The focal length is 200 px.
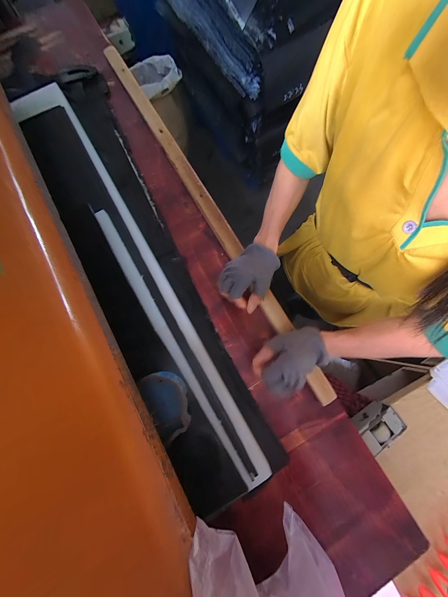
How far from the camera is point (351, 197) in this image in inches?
9.63

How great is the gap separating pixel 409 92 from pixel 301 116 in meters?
0.156

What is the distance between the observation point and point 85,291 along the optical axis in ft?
0.929

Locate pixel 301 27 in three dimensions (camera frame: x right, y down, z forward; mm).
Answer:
(279, -978, 708)

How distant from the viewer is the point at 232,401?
1.162ft

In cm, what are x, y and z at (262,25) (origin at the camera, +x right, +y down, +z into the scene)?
(13.3, -93.0, 66.9)

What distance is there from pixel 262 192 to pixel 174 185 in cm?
113.3

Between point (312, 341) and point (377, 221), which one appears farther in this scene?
point (312, 341)

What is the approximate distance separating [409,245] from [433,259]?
0.97 inches

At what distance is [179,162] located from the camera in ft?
1.520

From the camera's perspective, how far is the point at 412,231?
0.654ft

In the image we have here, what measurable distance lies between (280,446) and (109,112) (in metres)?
0.857

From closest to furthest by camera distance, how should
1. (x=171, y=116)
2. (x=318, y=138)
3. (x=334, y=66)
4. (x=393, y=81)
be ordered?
(x=393, y=81)
(x=334, y=66)
(x=318, y=138)
(x=171, y=116)

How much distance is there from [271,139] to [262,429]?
4.382 feet

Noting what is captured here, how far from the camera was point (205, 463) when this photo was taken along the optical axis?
302 mm

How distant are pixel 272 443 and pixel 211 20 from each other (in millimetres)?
1505

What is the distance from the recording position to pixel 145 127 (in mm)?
517

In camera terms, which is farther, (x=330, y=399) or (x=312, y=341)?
(x=330, y=399)

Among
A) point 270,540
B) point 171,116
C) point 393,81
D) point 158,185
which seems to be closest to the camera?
point 393,81

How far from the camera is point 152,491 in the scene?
226 millimetres

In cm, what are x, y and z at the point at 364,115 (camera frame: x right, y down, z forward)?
(14.3, -18.6, 20.0)

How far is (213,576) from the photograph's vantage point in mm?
198

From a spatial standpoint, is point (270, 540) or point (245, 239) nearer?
point (270, 540)
